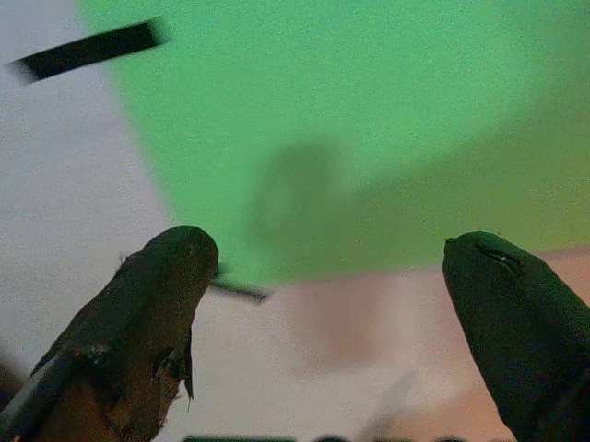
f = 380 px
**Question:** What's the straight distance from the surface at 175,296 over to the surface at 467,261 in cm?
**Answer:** 6.7

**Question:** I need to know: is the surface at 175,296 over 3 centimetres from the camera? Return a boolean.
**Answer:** True

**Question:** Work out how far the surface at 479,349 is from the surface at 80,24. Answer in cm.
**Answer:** 27.0

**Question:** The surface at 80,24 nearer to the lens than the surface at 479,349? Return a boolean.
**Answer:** False

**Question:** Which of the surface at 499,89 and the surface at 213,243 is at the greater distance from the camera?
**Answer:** surface at 499,89

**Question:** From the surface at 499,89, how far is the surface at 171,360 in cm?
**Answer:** 26.4

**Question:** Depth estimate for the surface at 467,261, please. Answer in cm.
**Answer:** 8.9

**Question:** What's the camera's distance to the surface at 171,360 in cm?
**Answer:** 7.6

